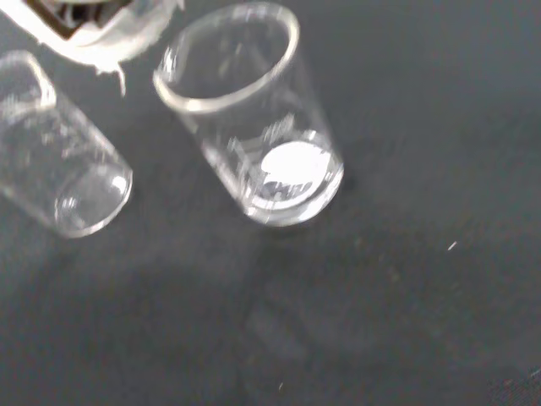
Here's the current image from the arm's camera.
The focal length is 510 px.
In camera coordinates, pixel (214, 34) has a depth of 25.0cm.
Seen from the camera, pixel (57, 316) lies further off than pixel (320, 304) by about 4.9cm.
Seen from the camera, pixel (147, 173) lies at a depth of 34.5cm.
Seen from the camera, of pixel (452, 339) and pixel (155, 343) the further one is pixel (155, 343).
Pixel (432, 137) has a depth from the camera of 28.6cm.
Pixel (452, 339) and pixel (214, 34) sit about 17.6cm from each other.
